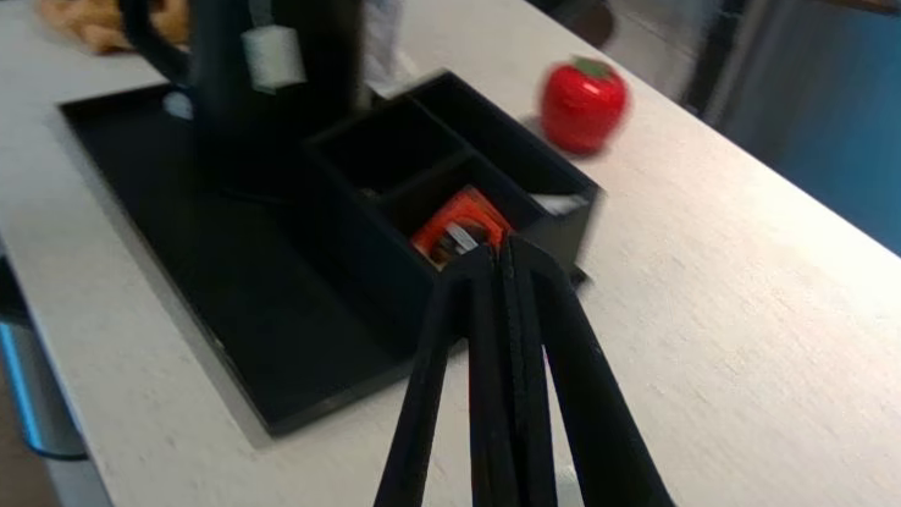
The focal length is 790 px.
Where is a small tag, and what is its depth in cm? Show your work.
Pixel: (271, 49)
Endpoints: (266, 27), (280, 87)
Span in the image = sqrt((280 - 266)^2 + (87 - 27)^2) = 62 px
True span ≈ 3.7 cm
Distance from the camera = focal length * true span / span in the image = 790 * 3.7 / 62 = 47.1 cm
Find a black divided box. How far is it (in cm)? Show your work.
Pixel: (299, 275)
Endpoints: (171, 280), (470, 88)
Span in the image = sqrt((470 - 171)^2 + (280 - 88)^2) = 355 px
True span ≈ 23.5 cm
Distance from the camera = focal length * true span / span in the image = 790 * 23.5 / 355 = 52.3 cm
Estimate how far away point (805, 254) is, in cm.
58.3
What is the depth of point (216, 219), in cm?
55.2
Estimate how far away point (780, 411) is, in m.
0.465
